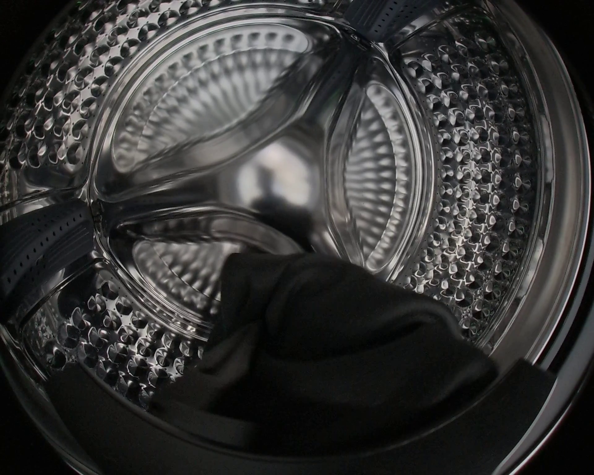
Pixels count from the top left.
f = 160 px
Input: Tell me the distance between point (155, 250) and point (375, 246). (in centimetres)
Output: 32.3 centimetres
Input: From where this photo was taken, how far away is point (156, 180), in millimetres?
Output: 134 millimetres
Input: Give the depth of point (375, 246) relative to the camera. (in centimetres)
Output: 25.1 centimetres
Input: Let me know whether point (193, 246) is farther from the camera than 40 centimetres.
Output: No
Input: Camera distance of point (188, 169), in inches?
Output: 5.4 inches
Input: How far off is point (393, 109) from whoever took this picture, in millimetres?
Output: 181 millimetres
